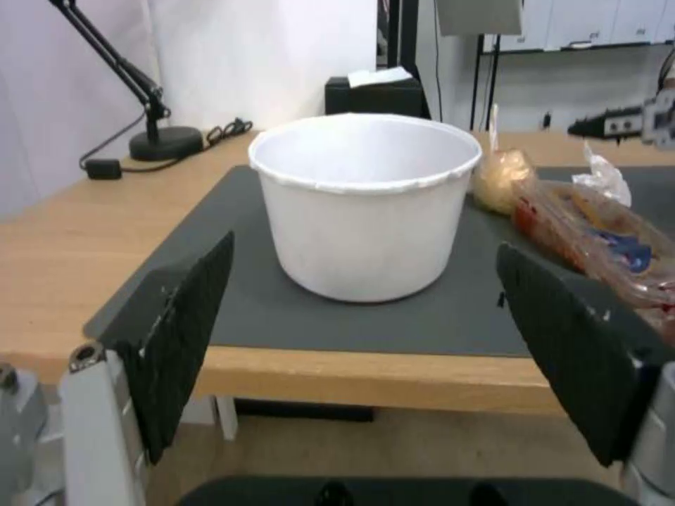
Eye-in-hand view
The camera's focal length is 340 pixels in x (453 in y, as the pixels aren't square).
Q1. Checking: how far is the spot at pixel (453, 302) from my camera right now?
A1. Approximately 0.33 m.

Q2. Tell me whether the spot at pixel (315, 37) is closer to the camera than the spot at pixel (117, 394). Write 1 for yes and 0 for no.
A2. 0

Q3. Tell me the distance from the viewpoint to the spot at pixel (526, 379).
A3. Approximately 0.26 m.

Q4. farther from camera: the spot at pixel (564, 378) or the spot at pixel (498, 376)?
A4. The spot at pixel (498, 376).

Q5. Distance between the spot at pixel (60, 228) and the spot at pixel (117, 394) please
A5. Approximately 0.53 m.

Q6. Has the spot at pixel (60, 228) got more than 0.32 m of space between it and the camera? Write 1 for yes and 0 for no.
A6. 1

Q7. How far would I have to move to get from the spot at pixel (498, 376) to the spot at pixel (526, 379) in a straight line?
A7. Approximately 0.02 m.

